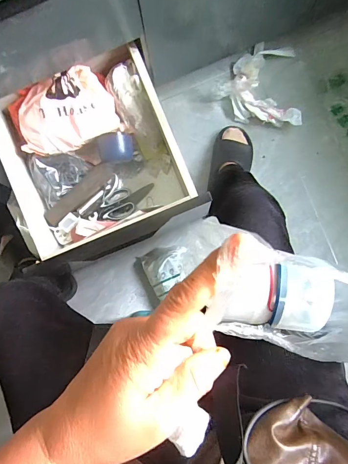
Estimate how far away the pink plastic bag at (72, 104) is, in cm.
78.0
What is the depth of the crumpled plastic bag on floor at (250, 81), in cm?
95.5
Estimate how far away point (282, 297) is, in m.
0.348
